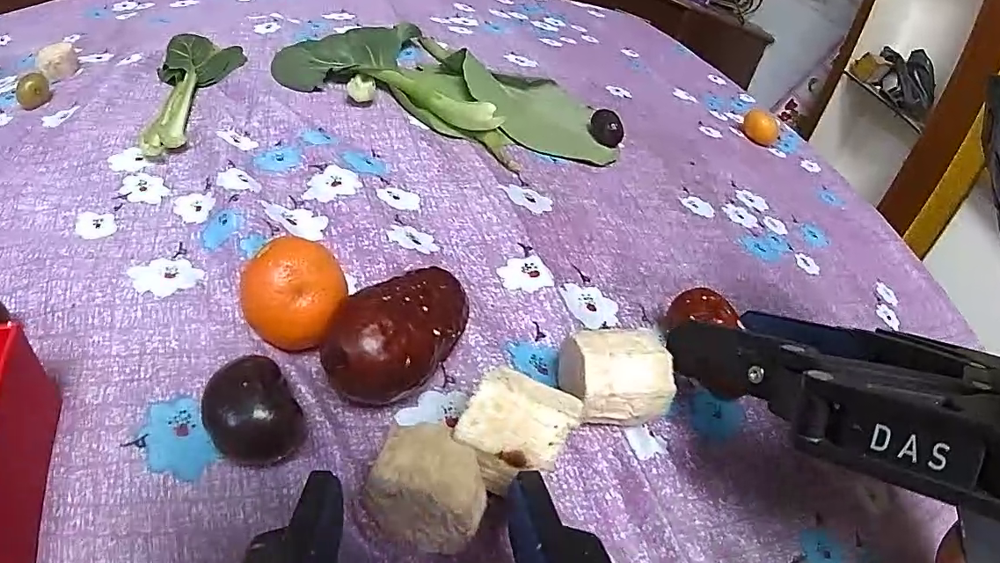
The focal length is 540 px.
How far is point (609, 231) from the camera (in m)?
0.238
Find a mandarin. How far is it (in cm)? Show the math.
Location: (292, 292)
Endpoints: (262, 339), (318, 242)
Size in the image = sqrt((318 - 262)**2 + (339 - 242)**2) = 112 px
Actual size ~ 3.3 cm
Depth = focal length * actual size / size in the image = 540 * 3.3 / 112 = 15.9 cm
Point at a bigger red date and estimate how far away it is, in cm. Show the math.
Location: (393, 333)
Endpoints: (376, 283), (417, 392)
Size in the image = sqrt((417 - 376)**2 + (392 - 283)**2) = 116 px
Actual size ~ 3.2 cm
Depth = focal length * actual size / size in the image = 540 * 3.2 / 116 = 14.9 cm
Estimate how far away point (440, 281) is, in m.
0.162
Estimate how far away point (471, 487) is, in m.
0.118
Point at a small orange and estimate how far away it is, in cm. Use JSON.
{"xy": [761, 127], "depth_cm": 37.2}
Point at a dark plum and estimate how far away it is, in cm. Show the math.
Location: (251, 408)
Endpoints: (226, 364), (275, 462)
Size in the image = sqrt((275 - 226)**2 + (462 - 364)**2) = 110 px
Actual size ~ 2.8 cm
Depth = focal length * actual size / size in the image = 540 * 2.8 / 110 = 13.7 cm
